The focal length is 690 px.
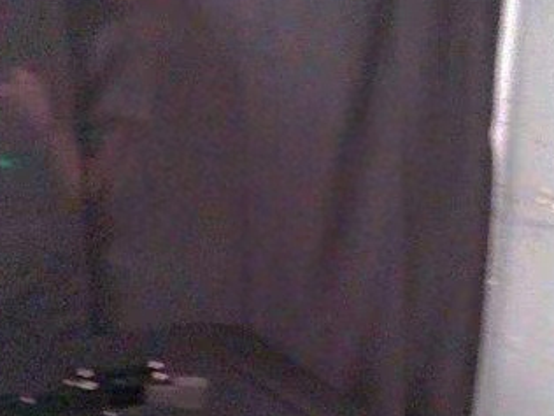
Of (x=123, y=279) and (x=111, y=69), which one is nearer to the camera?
(x=111, y=69)

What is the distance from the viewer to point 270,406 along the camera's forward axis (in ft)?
2.180

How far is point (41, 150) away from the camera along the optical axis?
0.780 meters

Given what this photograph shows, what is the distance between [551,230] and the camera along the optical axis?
0.817 metres

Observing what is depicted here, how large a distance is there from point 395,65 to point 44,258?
47.2 centimetres

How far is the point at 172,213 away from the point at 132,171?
0.227ft

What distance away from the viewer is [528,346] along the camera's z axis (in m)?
0.849

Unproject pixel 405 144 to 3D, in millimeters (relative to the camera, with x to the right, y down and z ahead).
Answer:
(163, -78, 870)

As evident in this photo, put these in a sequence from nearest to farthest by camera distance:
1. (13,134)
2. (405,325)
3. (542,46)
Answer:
(13,134) → (542,46) → (405,325)

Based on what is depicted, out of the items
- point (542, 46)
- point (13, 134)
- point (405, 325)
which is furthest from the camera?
point (405, 325)

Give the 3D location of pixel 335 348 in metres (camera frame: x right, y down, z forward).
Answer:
(0.080, 0.190, 0.920)

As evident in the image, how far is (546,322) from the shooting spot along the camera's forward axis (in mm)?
826

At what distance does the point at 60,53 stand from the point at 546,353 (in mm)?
661

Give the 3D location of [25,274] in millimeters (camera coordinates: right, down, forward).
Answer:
(-284, 77, 804)

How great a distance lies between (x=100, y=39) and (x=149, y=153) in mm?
133

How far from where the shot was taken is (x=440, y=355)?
2.920 feet

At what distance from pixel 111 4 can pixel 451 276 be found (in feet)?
1.672

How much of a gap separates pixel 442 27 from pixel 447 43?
0.064 ft

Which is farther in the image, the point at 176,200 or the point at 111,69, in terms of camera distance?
the point at 176,200

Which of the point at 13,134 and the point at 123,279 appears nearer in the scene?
the point at 13,134

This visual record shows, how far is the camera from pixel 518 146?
86.1 cm

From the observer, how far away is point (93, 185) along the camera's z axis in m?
0.812

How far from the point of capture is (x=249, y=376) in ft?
2.412
